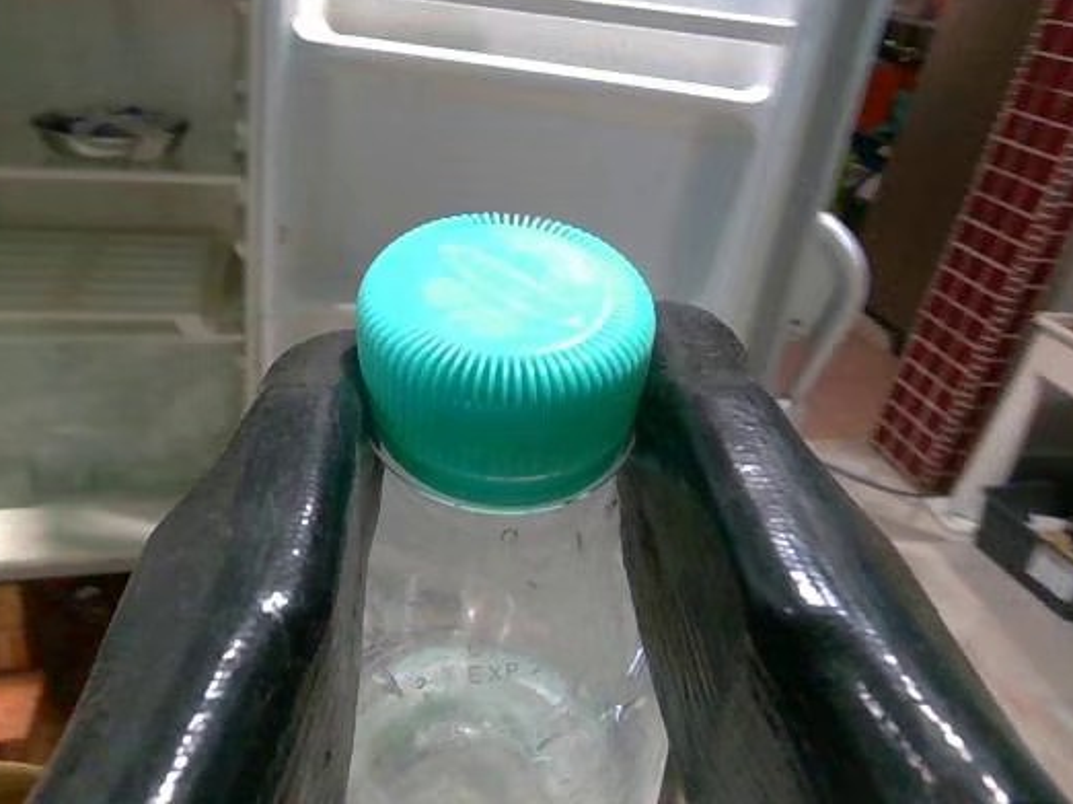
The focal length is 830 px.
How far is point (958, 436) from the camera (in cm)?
147.4
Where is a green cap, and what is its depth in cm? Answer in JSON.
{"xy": [504, 325], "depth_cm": 7.7}
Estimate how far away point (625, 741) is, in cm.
11.1
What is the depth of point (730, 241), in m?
0.56
